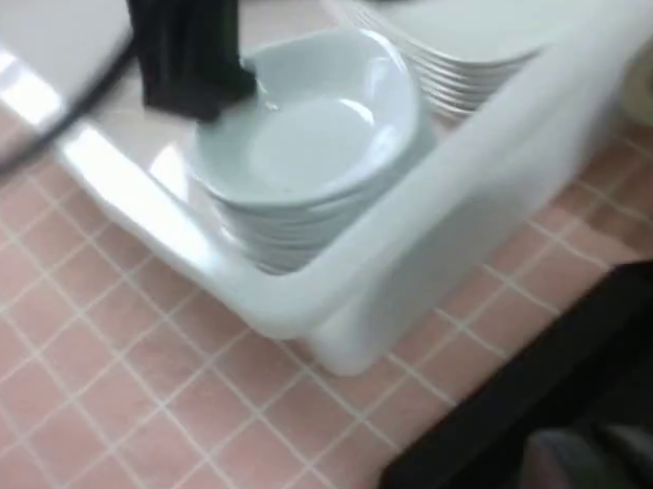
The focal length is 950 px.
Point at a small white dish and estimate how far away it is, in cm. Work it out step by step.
Pixel: (311, 140)
Edges: (186, 157), (416, 88)
Span in the image = √((416 - 186)² + (157 - 88)²) = 240 px
Actual span ≈ 12.2 cm
Distance = focal length · actual span / span in the image = 950 · 12.2 / 240 = 48.3 cm
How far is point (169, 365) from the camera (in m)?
0.581
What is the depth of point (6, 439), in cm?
58.9
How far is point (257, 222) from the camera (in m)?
0.482
